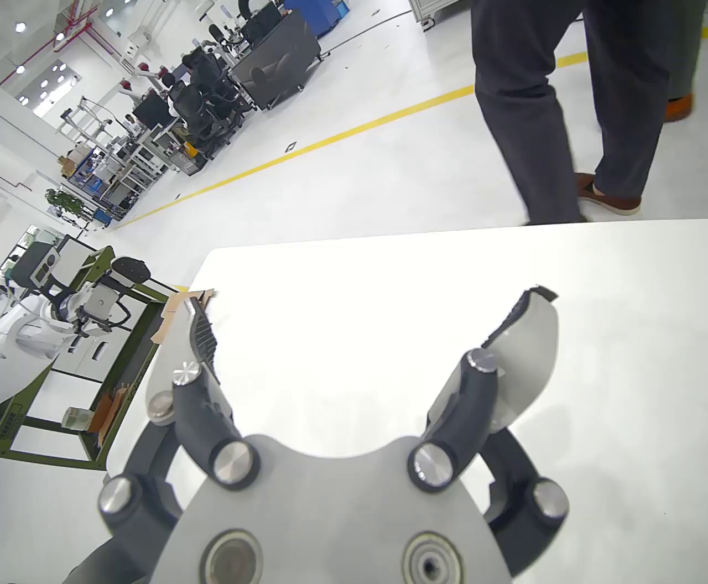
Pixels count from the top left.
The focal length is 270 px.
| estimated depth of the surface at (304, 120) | 105.2 in. |
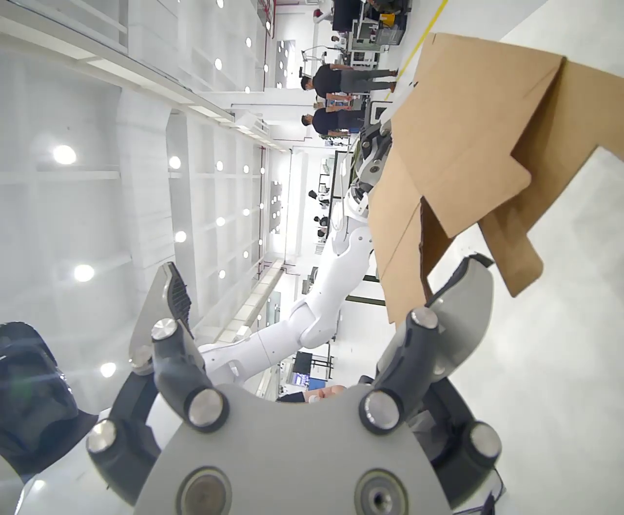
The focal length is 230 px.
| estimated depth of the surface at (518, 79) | 3.8 in. |
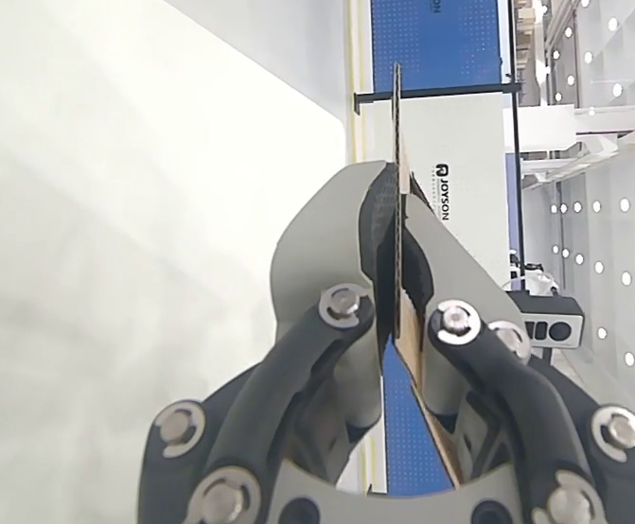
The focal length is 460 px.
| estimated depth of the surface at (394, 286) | 4.7 in. |
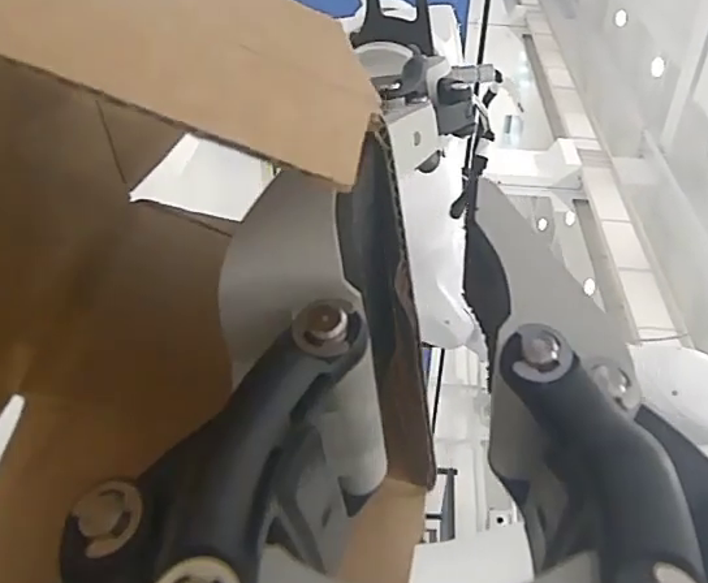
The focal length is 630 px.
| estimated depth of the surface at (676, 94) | 228.9 in. |
